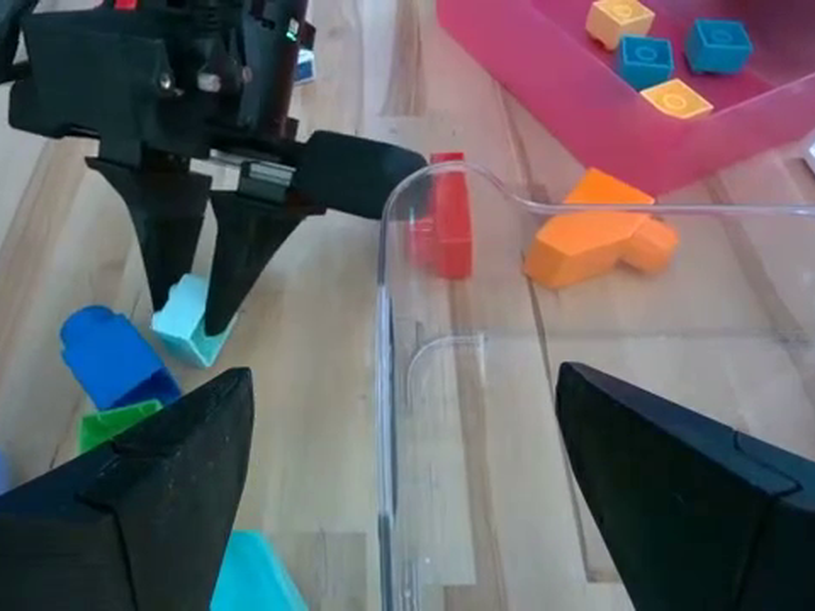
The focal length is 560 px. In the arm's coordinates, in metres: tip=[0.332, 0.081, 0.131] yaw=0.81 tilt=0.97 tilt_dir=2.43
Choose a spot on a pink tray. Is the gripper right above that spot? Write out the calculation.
Pink tray: pixel (776, 102)
Where the gripper would land: (416, 548)
Offset right in the picture ≈ 0.202 m
Offset up in the picture ≈ 0.209 m
Picture right, in the arm's axes = (cos(yaw), sin(yaw)) = (cos(0.81), sin(0.81)) = (0.689, 0.724)
Picture up, in the arm's axes = (-sin(yaw), cos(yaw)) = (-0.724, 0.689)
Move = offset right * picture right + offset up * picture up = 0.202 * (0.689, 0.724) + 0.209 * (-0.724, 0.689) = (-0.012, 0.290) m
New position = tip + move = (0.332, 0.081) + (-0.012, 0.290) = (0.320, 0.371) m
Length of the move = sqrt((-0.012)^2 + 0.290^2) = 0.290 m
Lined up (within 0.02 m)? 0.290 >= 0.02, so no
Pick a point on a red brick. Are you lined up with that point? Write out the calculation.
Red brick: pixel (449, 216)
Where the gripper would land: (416, 548)
Offset right in the picture ≈ 0.024 m
Offset up in the picture ≈ 0.153 m
Picture right, in the arm's axes = (cos(yaw), sin(yaw)) = (cos(0.81), sin(0.81)) = (0.689, 0.724)
Picture up, in the arm's axes = (-sin(yaw), cos(yaw)) = (-0.724, 0.689)
Move = offset right * picture right + offset up * picture up = 0.024 * (0.689, 0.724) + 0.153 * (-0.724, 0.689) = (-0.094, 0.123) m
New position = tip + move = (0.332, 0.081) + (-0.094, 0.123) = (0.238, 0.204) m
Length of the move = sqrt((-0.094)^2 + 0.123^2) = 0.155 m
Lined up (within 0.02 m)? 0.155 >= 0.02, so no
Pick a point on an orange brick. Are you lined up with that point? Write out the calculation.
Orange brick: pixel (598, 243)
Where the gripper would land: (416, 548)
Offset right in the picture ≈ 0.097 m
Offset up in the picture ≈ 0.136 m
Picture right, in the arm's axes = (cos(yaw), sin(yaw)) = (cos(0.81), sin(0.81)) = (0.689, 0.724)
Picture up, in the arm's axes = (-sin(yaw), cos(yaw)) = (-0.724, 0.689)
Move = offset right * picture right + offset up * picture up = 0.097 * (0.689, 0.724) + 0.136 * (-0.724, 0.689) = (-0.032, 0.164) m
New position = tip + move = (0.332, 0.081) + (-0.032, 0.164) = (0.300, 0.245) m
Length of the move = sqrt((-0.032)^2 + 0.164^2) = 0.167 m
Lined up (within 0.02 m)? 0.167 >= 0.02, so no
